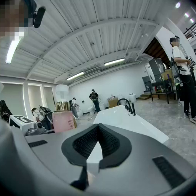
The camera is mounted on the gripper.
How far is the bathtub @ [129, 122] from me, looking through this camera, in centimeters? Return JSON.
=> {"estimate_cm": 88.5}
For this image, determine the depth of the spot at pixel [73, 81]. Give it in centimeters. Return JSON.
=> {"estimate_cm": 415.1}
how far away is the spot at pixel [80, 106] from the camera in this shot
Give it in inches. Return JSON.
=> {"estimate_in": 167.7}
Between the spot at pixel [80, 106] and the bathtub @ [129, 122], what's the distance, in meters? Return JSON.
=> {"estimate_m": 3.860}
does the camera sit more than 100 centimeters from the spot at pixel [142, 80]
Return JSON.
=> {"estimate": true}
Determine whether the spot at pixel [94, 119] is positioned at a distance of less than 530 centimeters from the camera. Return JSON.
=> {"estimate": true}
